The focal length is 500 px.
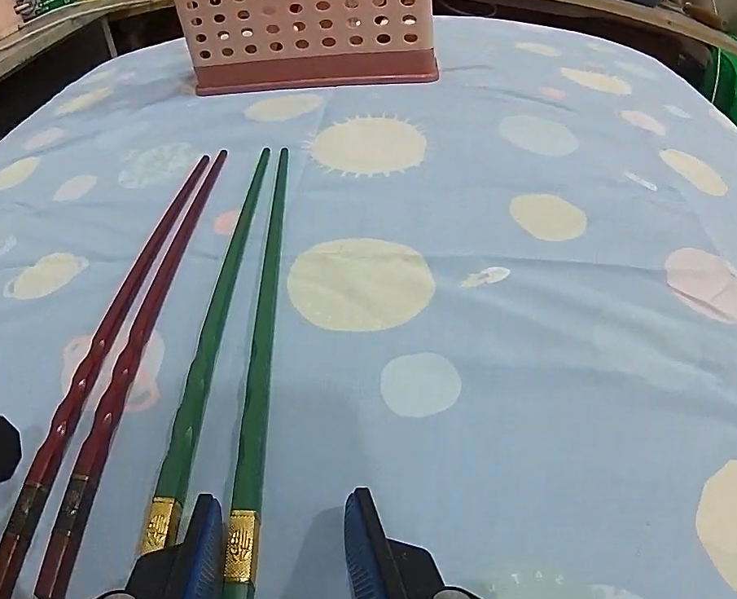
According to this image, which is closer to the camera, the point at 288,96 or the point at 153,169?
the point at 153,169

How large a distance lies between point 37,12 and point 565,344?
3.363 feet

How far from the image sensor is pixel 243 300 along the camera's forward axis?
183 mm

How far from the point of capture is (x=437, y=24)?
488mm

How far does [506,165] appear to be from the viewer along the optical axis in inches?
9.79

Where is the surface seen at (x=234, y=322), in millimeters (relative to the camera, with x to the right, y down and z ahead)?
(-47, 8, 174)

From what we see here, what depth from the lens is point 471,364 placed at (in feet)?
0.52

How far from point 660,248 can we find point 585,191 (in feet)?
0.16

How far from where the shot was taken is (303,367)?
0.16 metres

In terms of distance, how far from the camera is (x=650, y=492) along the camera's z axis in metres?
0.12

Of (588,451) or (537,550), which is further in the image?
(588,451)

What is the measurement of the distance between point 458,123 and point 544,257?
12.5 centimetres

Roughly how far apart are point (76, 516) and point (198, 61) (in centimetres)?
34.3

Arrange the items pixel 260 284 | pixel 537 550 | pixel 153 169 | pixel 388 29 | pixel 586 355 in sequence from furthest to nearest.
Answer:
pixel 388 29
pixel 153 169
pixel 260 284
pixel 586 355
pixel 537 550

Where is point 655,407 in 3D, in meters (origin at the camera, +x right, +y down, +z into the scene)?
(0.095, 0.030, 0.144)

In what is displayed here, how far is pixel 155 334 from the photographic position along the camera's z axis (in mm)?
172

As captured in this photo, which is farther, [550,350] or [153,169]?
[153,169]

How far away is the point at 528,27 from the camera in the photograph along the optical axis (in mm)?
510

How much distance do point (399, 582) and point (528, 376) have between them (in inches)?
3.55

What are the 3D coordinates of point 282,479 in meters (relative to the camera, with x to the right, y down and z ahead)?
(-0.023, 0.049, 0.130)

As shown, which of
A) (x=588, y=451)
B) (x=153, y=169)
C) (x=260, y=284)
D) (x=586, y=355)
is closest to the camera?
(x=588, y=451)

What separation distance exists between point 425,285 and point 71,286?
0.15 meters

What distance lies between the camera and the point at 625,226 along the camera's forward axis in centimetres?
21.2
